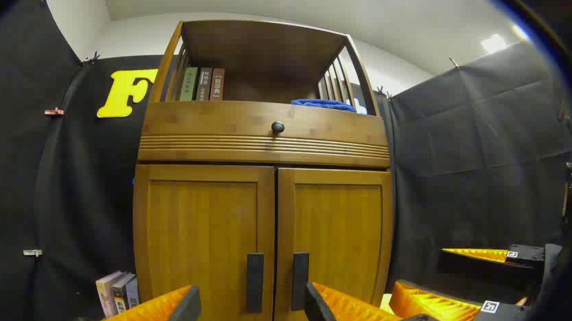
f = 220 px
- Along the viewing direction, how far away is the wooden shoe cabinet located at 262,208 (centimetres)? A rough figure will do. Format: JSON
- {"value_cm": 42}
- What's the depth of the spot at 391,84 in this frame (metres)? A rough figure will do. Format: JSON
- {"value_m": 1.78}
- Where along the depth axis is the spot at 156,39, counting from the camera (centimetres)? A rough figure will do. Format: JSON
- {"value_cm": 101}
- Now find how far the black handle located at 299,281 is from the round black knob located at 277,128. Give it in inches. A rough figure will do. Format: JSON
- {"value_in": 14}
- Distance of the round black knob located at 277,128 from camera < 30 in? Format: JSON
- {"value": true}
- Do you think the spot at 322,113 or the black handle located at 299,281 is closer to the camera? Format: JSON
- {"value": "black handle located at 299,281"}
